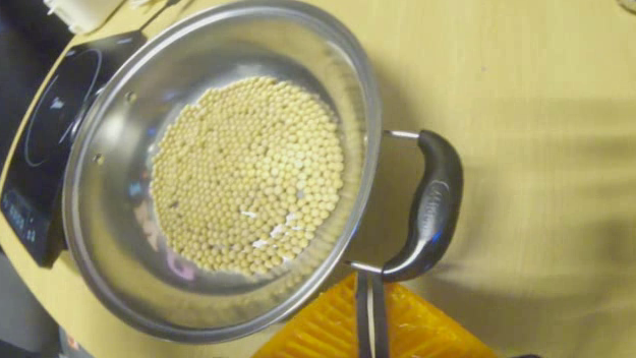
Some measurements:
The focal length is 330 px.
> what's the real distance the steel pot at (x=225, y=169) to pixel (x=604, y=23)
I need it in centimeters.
39.9 cm
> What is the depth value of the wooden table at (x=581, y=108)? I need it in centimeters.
18.7 cm
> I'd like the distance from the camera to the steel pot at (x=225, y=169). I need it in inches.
9.7 in
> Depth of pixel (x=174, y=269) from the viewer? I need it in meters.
0.230 m
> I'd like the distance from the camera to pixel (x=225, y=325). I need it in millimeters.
162 mm
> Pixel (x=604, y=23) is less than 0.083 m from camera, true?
no
